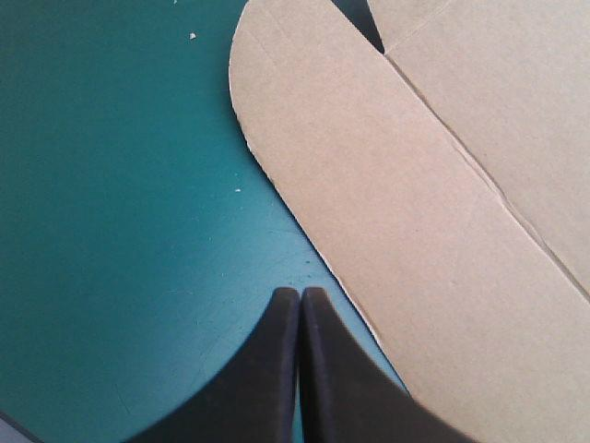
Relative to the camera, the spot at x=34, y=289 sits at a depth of 0.248 m.
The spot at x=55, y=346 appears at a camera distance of 0.237 m.
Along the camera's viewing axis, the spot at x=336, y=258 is 0.249 m out.
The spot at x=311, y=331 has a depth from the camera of 0.094 m.
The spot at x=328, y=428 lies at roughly 0.062 m from the camera.
